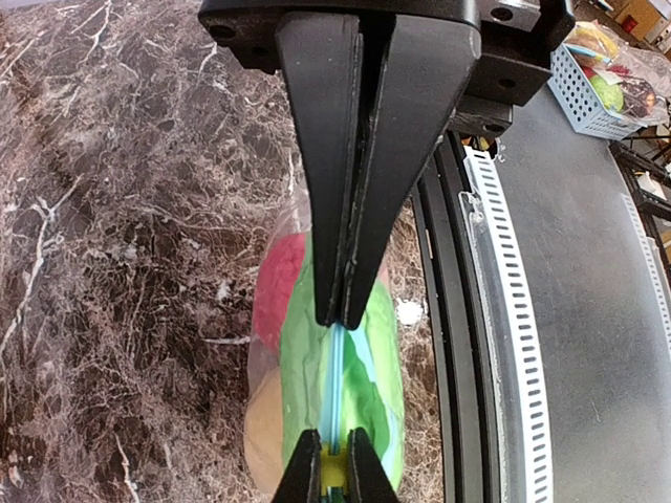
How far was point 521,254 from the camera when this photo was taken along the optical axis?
348 mm

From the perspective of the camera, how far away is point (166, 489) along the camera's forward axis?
0.623ft

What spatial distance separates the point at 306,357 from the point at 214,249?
0.180m

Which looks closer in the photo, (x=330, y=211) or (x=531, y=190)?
(x=330, y=211)

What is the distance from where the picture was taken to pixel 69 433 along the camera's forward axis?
185 millimetres

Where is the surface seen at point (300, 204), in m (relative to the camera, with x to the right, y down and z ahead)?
(-0.022, -0.040, 0.294)

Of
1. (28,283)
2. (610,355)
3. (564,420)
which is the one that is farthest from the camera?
(610,355)

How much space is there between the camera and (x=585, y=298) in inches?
13.87

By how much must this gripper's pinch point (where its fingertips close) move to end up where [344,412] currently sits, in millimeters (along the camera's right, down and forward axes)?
(3, -8, 5)

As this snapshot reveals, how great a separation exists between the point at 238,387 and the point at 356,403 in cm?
16.0

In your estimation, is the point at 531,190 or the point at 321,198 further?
the point at 531,190

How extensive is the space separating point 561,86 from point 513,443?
0.595m

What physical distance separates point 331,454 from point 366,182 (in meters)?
0.070

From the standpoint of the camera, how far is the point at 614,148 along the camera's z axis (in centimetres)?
52.8

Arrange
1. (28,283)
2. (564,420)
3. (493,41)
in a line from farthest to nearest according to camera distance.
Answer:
(564,420), (28,283), (493,41)

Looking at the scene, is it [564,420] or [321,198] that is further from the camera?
[564,420]

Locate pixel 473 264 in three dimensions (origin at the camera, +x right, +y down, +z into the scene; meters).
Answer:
(0.141, 0.011, 0.327)

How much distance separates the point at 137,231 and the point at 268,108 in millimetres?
180

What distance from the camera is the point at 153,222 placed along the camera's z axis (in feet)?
0.872

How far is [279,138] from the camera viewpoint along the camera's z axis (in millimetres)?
331

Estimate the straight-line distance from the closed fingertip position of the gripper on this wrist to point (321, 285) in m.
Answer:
0.046

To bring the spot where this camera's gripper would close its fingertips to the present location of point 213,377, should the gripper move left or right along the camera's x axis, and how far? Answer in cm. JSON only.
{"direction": "left", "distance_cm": 8.1}

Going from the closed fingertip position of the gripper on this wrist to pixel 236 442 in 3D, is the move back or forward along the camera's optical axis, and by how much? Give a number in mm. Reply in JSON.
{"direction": "forward", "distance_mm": 124}

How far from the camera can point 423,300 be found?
0.297 metres

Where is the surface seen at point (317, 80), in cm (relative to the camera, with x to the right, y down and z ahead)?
(-0.2, -3.9, 7.4)

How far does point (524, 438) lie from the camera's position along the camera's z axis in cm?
26.4
